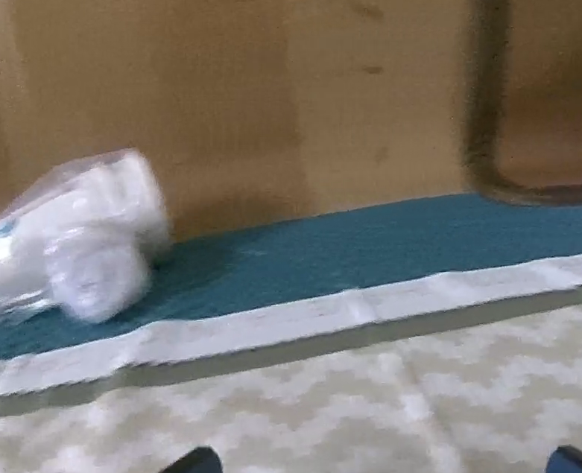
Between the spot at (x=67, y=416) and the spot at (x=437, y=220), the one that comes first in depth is the spot at (x=67, y=416).
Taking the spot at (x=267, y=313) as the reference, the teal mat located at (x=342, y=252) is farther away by sixty-nine millimetres.
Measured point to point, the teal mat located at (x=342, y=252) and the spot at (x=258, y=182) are one hundred fifty-four millimetres apart.
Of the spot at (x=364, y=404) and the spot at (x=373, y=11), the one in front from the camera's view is the spot at (x=364, y=404).
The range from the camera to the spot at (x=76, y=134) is four hundred sixty-one millimetres.
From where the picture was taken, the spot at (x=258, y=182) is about four hundred ninety-six millimetres away.
